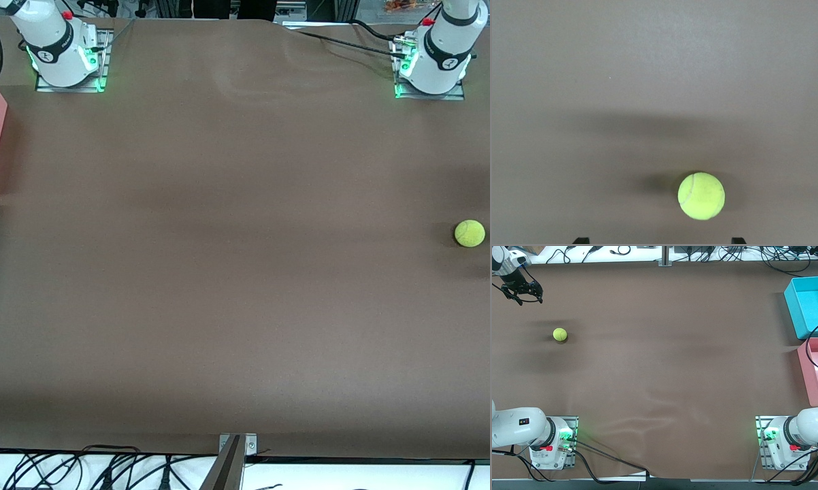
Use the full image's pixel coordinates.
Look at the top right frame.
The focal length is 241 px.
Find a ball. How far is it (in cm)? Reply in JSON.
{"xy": [701, 196], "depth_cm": 31.8}
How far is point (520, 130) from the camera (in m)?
0.336
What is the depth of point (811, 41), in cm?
31.0
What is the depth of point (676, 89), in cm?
32.7
